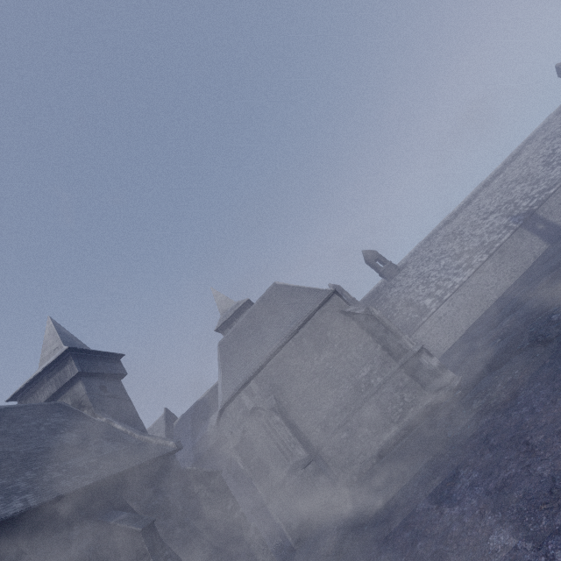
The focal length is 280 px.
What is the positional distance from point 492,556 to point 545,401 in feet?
14.0

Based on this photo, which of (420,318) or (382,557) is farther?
(420,318)

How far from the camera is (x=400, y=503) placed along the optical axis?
9.02 meters

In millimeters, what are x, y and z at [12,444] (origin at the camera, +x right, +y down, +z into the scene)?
(-9927, 6093, 10398)

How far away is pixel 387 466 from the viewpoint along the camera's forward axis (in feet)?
41.5

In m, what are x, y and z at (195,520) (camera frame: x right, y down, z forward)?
(-3.61, 10.13, 11.85)

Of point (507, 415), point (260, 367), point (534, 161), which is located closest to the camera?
point (507, 415)

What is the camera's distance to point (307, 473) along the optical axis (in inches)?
546

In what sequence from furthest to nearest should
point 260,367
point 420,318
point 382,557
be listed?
point 420,318, point 260,367, point 382,557

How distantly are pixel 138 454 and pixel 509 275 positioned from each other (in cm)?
3014

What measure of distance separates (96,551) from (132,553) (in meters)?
1.02

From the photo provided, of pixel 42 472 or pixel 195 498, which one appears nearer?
pixel 42 472

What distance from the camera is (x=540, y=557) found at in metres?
4.24

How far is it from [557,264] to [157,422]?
33.9 meters

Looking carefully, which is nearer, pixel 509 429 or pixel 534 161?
pixel 509 429

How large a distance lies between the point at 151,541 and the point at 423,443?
10.3 meters

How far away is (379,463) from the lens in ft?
44.8

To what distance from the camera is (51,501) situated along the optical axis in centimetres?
788

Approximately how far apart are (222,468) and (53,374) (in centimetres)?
1317

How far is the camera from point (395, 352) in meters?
14.4

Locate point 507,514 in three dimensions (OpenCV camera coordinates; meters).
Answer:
(4.32, 4.45, 5.33)

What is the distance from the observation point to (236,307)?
2766 cm

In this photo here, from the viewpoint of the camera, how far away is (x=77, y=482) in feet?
29.5
